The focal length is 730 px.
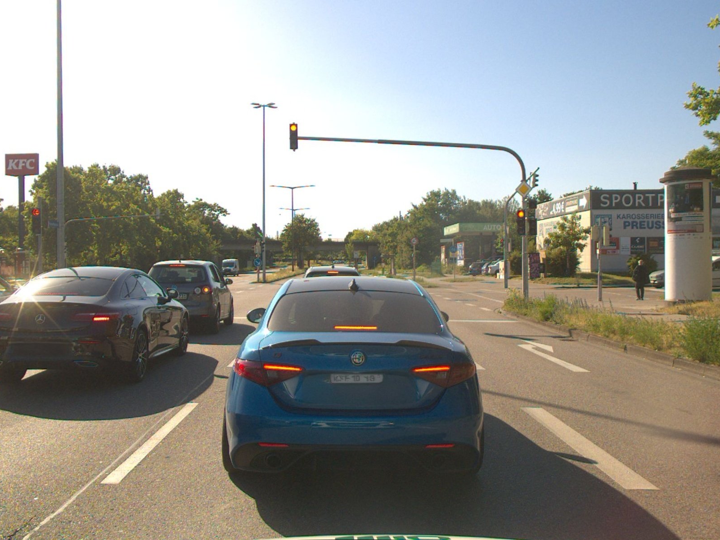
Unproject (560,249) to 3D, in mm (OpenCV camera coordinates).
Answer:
(15228, -1448, 55251)

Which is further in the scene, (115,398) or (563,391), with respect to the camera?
(563,391)

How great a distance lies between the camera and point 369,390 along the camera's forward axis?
15.1 feet

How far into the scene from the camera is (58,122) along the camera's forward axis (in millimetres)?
25352

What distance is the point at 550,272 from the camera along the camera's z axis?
2184 inches

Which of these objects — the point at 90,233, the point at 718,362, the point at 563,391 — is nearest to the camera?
the point at 563,391

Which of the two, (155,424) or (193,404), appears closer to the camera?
(155,424)

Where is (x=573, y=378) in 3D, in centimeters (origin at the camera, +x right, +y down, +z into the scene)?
(302, 147, 1033)

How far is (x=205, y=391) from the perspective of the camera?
878cm

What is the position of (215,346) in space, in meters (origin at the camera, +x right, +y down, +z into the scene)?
(-2.72, 1.37, 13.68)

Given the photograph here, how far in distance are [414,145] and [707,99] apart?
10.1 meters

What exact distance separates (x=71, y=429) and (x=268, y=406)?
310 cm

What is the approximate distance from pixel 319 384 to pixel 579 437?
3.21m

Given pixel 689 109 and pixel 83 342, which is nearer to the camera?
pixel 83 342

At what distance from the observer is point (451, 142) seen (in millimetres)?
24770

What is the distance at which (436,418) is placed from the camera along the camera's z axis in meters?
4.54

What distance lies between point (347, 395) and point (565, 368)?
746cm

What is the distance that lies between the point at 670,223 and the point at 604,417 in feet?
56.4

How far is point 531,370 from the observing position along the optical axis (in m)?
11.1

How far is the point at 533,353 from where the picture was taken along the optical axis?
1323cm

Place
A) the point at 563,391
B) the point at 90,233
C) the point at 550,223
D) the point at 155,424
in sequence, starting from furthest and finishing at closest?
the point at 90,233 → the point at 550,223 → the point at 563,391 → the point at 155,424

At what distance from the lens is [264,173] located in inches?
2407

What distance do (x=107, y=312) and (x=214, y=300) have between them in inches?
279
